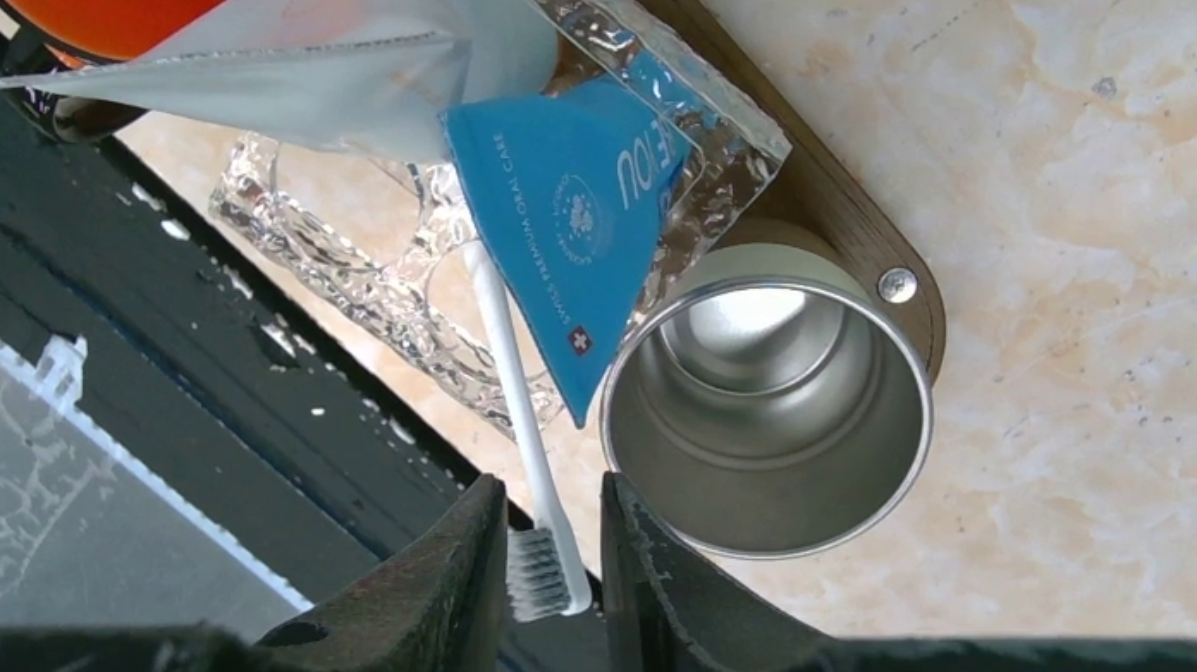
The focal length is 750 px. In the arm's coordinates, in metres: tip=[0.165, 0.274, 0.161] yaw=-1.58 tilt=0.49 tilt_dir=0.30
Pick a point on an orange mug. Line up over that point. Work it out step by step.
Orange mug: pixel (104, 12)
Spot straight below the gripper: (621, 289)
Gap right in the picture ≈ -0.111 m
Gap up in the picture ≈ 0.088 m
Picture right, in the arm's axes = (cos(yaw), sin(yaw)) = (cos(-1.58), sin(-1.58)) = (-0.009, -1.000)
Picture up, in the arm's axes = (-sin(yaw), cos(yaw)) = (1.000, -0.009)
Move = gap right × picture right + gap up × picture up = -0.111 × (-0.009, -1.000) + 0.088 × (1.000, -0.009) = (0.089, 0.110) m
Target = tip + move = (0.165, 0.274) + (0.089, 0.110) = (0.254, 0.384) m
Distance to move = √(0.089² + 0.110²) = 0.141 m
Already lined up (within 0.02 m)? 0.141 ≥ 0.02, so no
